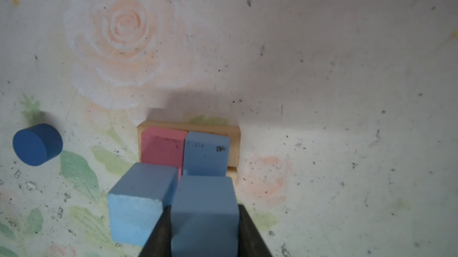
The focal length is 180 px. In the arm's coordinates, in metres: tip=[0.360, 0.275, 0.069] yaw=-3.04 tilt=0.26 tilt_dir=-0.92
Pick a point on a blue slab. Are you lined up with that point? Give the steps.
Blue slab: pixel (207, 147)
Where the gripper would land: (202, 215)
Offset right in the image ≈ -0.001 m
Offset up in the image ≈ 0.025 m
Image right, in the arm's axes = (cos(yaw), sin(yaw)) = (cos(-3.04), sin(-3.04)) = (-0.995, -0.101)
Image up, in the arm's axes = (-sin(yaw), cos(yaw)) = (0.101, -0.995)
Move = offset right × image right + offset up × image up = -0.001 × (-0.995, -0.101) + 0.025 × (0.101, -0.995) = (0.004, -0.025) m
Goal = tip + move = (0.360, 0.275) + (0.004, -0.025) = (0.364, 0.250) m
Distance to move = √(0.004² + (-0.025)²) = 0.025 m
Lined up (within 0.02 m)? 0.025 ≥ 0.02, so no
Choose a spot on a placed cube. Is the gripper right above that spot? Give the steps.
Placed cube: pixel (142, 192)
Where the gripper would land: (202, 215)
Offset right in the image ≈ -0.031 m
Offset up in the image ≈ 0.012 m
Image right, in the arm's axes = (cos(yaw), sin(yaw)) = (cos(-3.04), sin(-3.04)) = (-0.995, -0.101)
Image up, in the arm's axes = (-sin(yaw), cos(yaw)) = (0.101, -0.995)
Move = offset right × image right + offset up × image up = -0.031 × (-0.995, -0.101) + 0.012 × (0.101, -0.995) = (0.032, -0.009) m
Goal = tip + move = (0.360, 0.275) + (0.032, -0.009) = (0.392, 0.266) m
Distance to move = √(0.032² + (-0.009)²) = 0.033 m
Lined up (within 0.02 m)? 0.033 ≥ 0.02, so no
